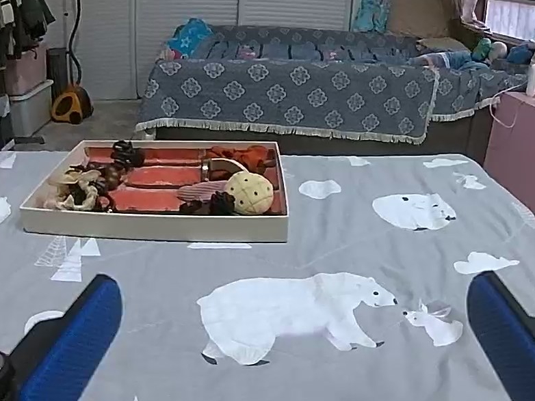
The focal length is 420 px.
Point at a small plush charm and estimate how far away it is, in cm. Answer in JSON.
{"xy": [250, 191], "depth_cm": 50.8}
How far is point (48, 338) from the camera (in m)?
0.071
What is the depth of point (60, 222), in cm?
43.9
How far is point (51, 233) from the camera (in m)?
0.444
